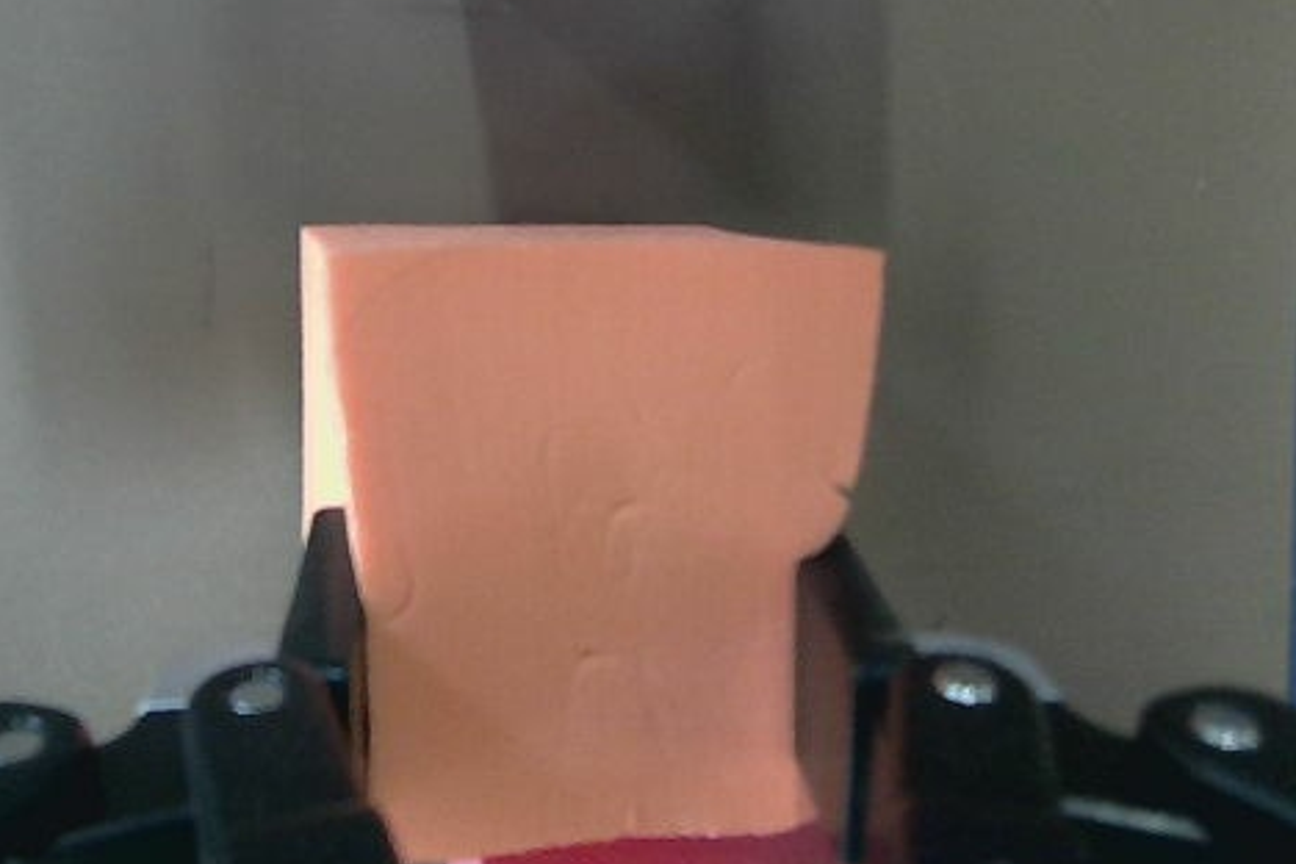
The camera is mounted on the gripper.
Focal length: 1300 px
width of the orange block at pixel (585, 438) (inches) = 2.0
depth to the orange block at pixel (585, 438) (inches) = 5.3
